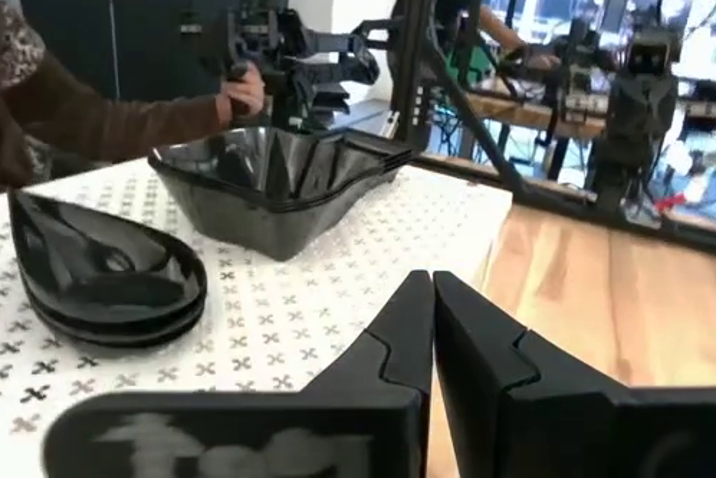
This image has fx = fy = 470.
Query: Using depth, how far is the teardrop plates near column 104, row 284 from the wavy-edged plates near column 278, row 176?
Result: about 5.4 inches
